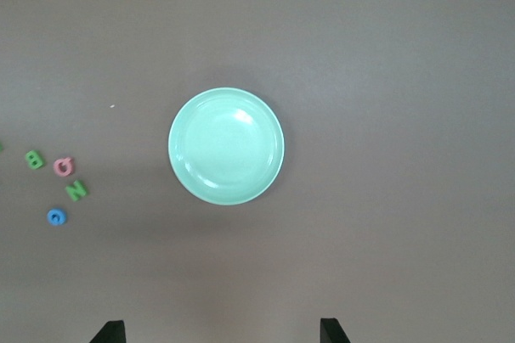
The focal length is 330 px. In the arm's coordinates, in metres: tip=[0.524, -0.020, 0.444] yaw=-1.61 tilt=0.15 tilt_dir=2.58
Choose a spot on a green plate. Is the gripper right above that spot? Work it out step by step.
Green plate: at (227, 142)
Where the gripper would land: (254, 179)
Offset right in the picture ≈ -0.049 m
Offset up in the picture ≈ 0.065 m
Picture right, in the arm's axes = (cos(yaw), sin(yaw)) = (cos(-1.61), sin(-1.61)) = (-0.039, -0.999)
Picture up, in the arm's axes = (-sin(yaw), cos(yaw)) = (0.999, -0.039)
Move = offset right · picture right + offset up · picture up = -0.049 · (-0.039, -0.999) + 0.065 · (0.999, -0.039) = (0.067, 0.046) m
New position = tip + move = (0.524, -0.020) + (0.067, 0.046) = (0.591, 0.026) m
Length of the move = √(0.067² + 0.046²) = 0.081 m
Lined up (within 0.02 m)? 0.081 ≥ 0.02, so no
